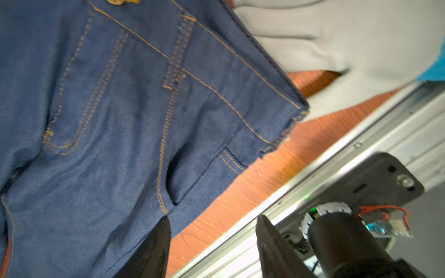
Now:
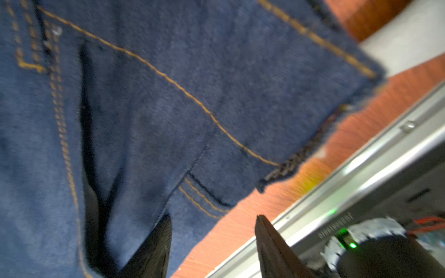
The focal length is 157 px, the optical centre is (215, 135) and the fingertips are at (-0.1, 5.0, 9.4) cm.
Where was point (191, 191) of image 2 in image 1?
[225, 156]
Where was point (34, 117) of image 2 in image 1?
[155, 108]
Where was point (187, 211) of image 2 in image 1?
[220, 170]
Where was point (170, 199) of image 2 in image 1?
[212, 162]
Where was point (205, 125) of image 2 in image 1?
[238, 123]
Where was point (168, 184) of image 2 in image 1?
[212, 153]
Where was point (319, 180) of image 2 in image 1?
[298, 170]
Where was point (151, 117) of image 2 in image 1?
[212, 116]
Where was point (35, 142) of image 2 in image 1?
[149, 120]
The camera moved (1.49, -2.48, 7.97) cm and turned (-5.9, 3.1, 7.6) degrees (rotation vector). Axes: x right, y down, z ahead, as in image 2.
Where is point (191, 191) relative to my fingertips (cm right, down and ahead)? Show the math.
Same point in image 1: (225, 156)
Lens distortion: small
Without the rotation = (225, 156) rotated by (5.9, -3.1, -7.6) degrees = (218, 139)
Parallax in y = 139 − 191 = -52 px
Pixels from centre = 139 − 135 = 4 px
Depth = (focal length × move down − pixels from centre × move ahead) / parallax = (157 × (-2.48) − 4 × 7.97) / (-52) = (-389.36 − 31.88) / (-52) = -421.24 / (-52) = 8.1 cm
Right of the camera ≈ -1.2 cm
Down from the camera ≈ 2.7 cm
From the fingertips = (right, down, depth) − fingertips = (-1.2, 2.7, 8.1) − (-0.1, 5.0, 9.4) = (-1.1, -2.3, -1.3) cm
Between the fingers? no
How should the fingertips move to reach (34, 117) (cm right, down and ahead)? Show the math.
Same point in image 1: (155, 108)
Lens distortion: small
Without the rotation = (155, 108) rotated by (5.9, -3.1, -7.6) degrees = (139, 99)
Parallax in x = 139 − 34 = 105 px
Pixels from centre = 139 − 215 = -76 px
Depth = (focal length × move right − pixels from centre × move ahead) / parallax = (157 × 1.49 − (-76) × 7.97) / 105 = (233.93 − (-605.72)) / 105 = 839.65 / 105 = 8.0 cm
Right of the camera = (x − centre x) × depth / focal length = (34 − 215) × 8.0 / 157 = -9.2 cm
Down from the camera = (y − centre y) × depth / focal length = (117 − 135) × 8.0 / 157 = -0.9 cm
From the fingertips = (right, down, depth) − fingertips = (-9.2, -0.9, 8.0) − (-0.1, 5.0, 9.4) = (-9.1, -5.9, -1.4) cm
Between the fingers? no
